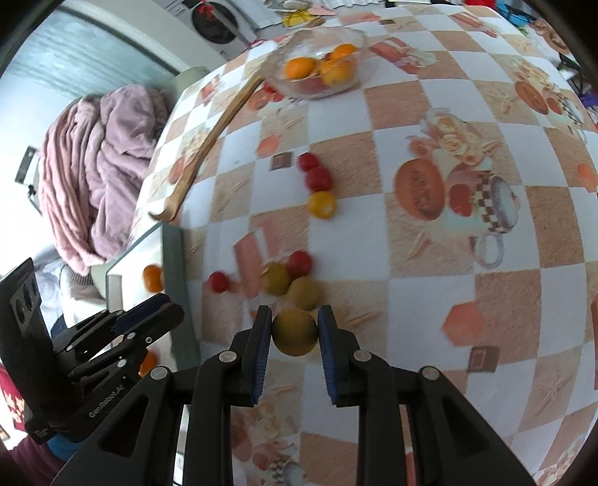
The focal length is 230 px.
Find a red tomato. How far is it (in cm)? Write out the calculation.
Pixel: (299, 263)
Endpoints: (287, 268), (312, 259)
Apparent span = sqrt((312 - 287)**2 + (268 - 259)**2) = 27 px
True span ~ 2.0 cm
Distance = focal length * true span / apparent span = 230 * 2.0 / 27 = 17.0 cm
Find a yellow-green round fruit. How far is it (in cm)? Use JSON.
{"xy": [294, 331], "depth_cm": 11.2}
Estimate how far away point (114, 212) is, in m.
0.529
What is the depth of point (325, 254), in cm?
17.8
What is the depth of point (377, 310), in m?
0.151
